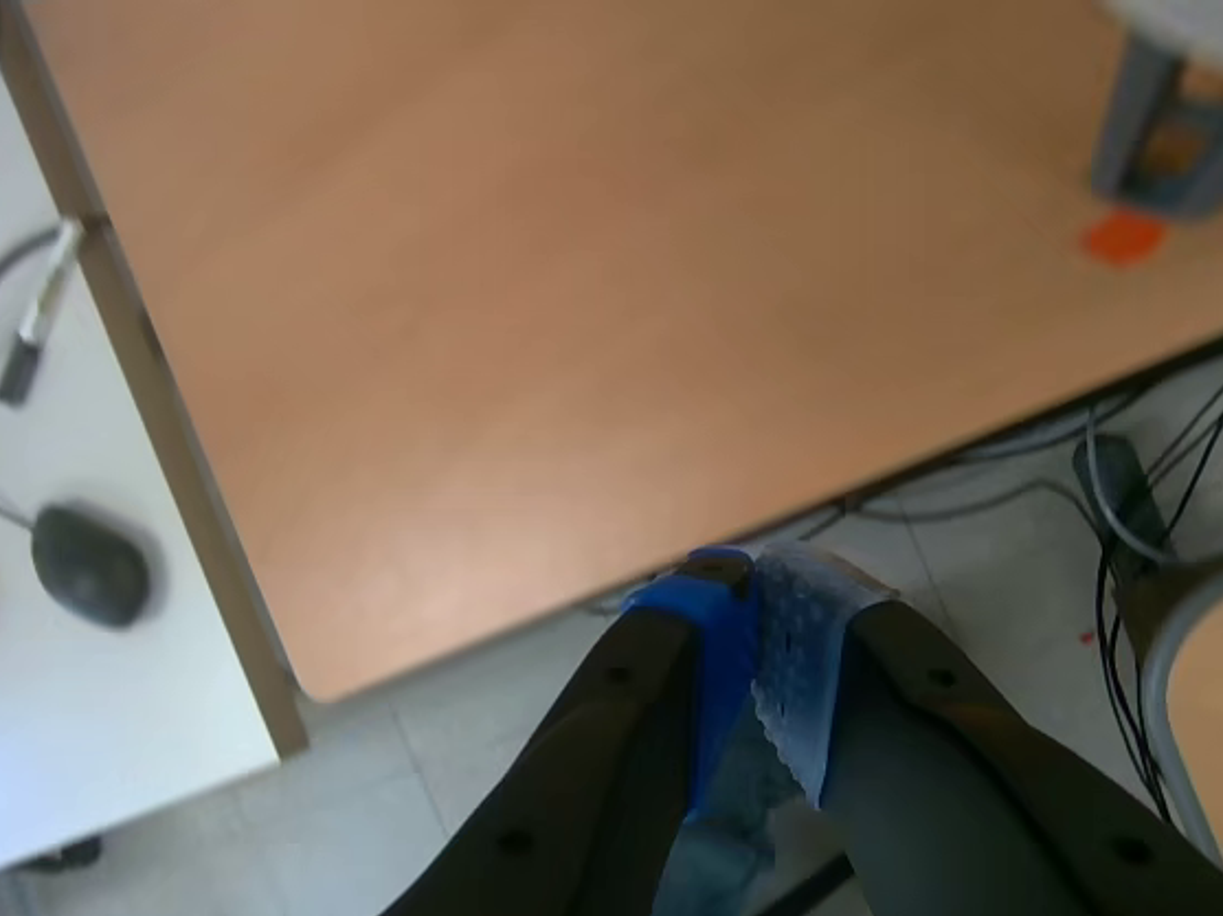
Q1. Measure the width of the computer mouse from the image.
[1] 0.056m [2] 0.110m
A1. [1]

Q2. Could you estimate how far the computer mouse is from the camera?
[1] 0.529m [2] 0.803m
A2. [1]

